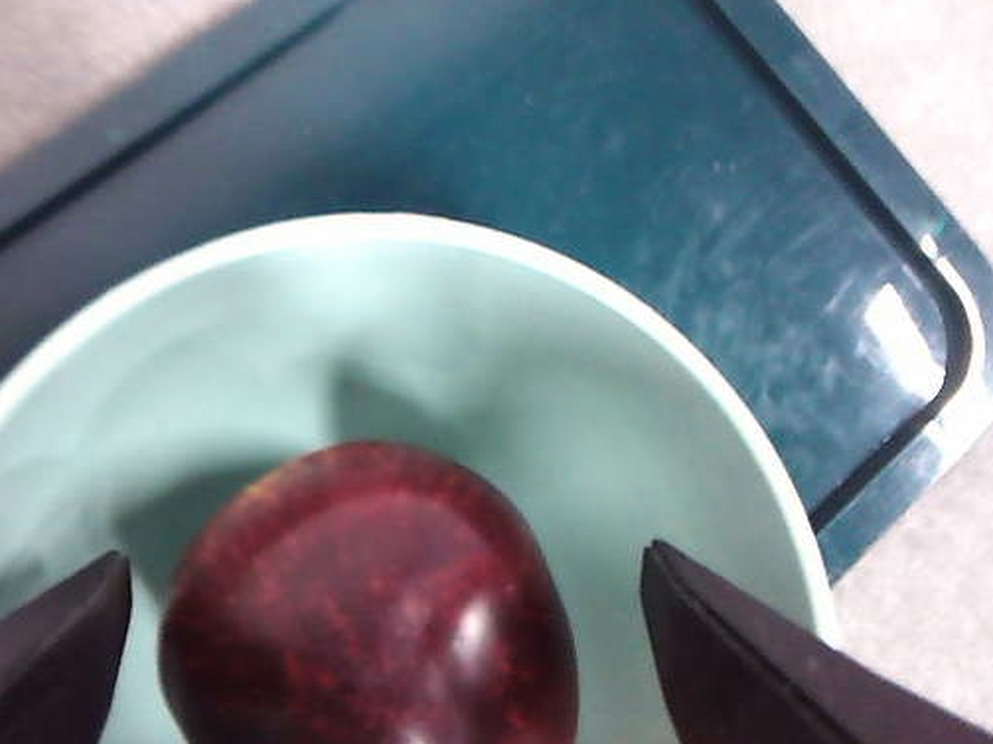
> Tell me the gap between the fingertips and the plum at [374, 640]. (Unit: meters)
0.016 m
